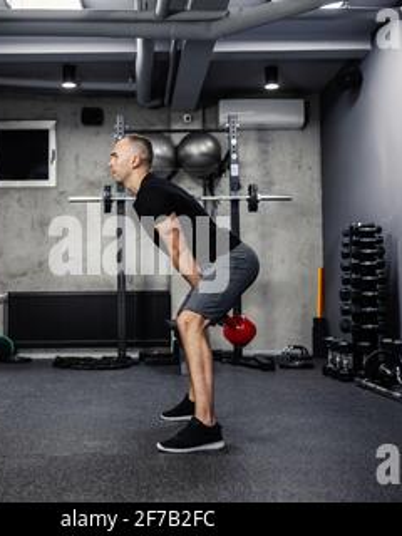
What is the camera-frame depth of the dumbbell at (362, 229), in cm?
421.1
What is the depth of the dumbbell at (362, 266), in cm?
415.2
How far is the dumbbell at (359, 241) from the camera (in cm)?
420.7
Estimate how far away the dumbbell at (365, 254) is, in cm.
418.4
